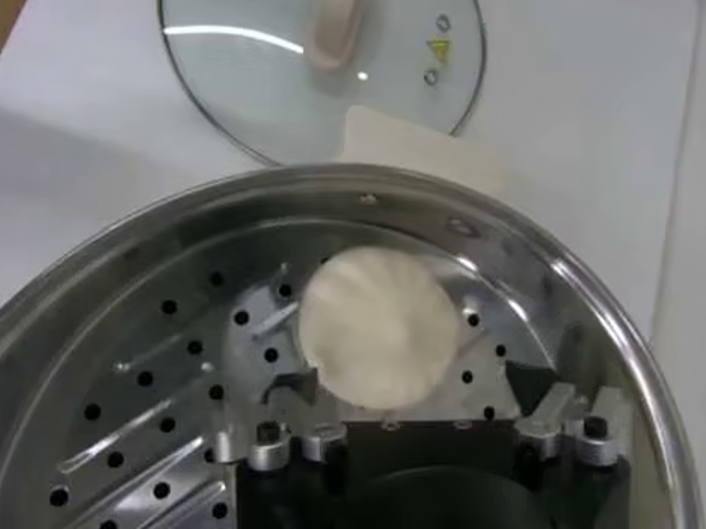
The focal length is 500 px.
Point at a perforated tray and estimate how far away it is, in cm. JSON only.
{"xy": [147, 410], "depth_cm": 22.4}
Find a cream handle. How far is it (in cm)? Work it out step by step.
Location: (338, 17)
Edge pixels: (315, 15), (357, 26)
Size in pixels = sqrt((357 - 315)**2 + (26 - 15)**2) = 43 px
Actual size ~ 3.4 cm
Depth = focal length * actual size / size in pixels = 500 * 3.4 / 43 = 39.5 cm
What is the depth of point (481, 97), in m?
0.464
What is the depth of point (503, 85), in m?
0.471
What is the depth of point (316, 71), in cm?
42.7
